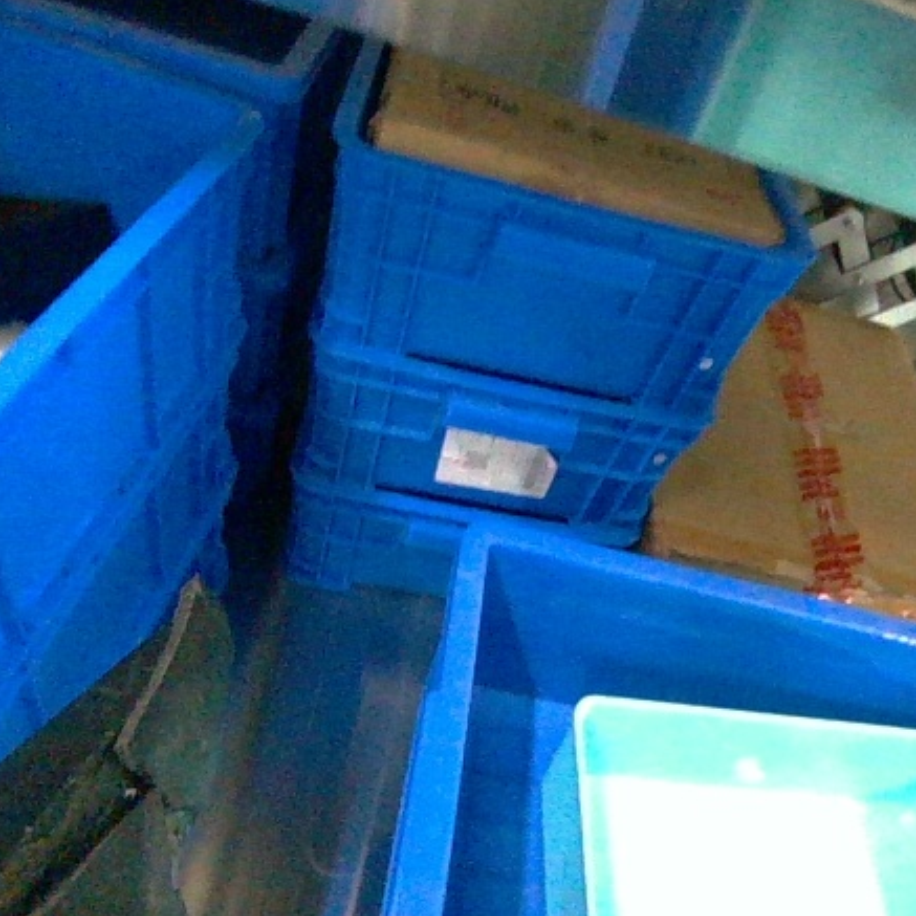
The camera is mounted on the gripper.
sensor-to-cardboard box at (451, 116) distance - 55.2 cm
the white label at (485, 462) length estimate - 9.4 cm
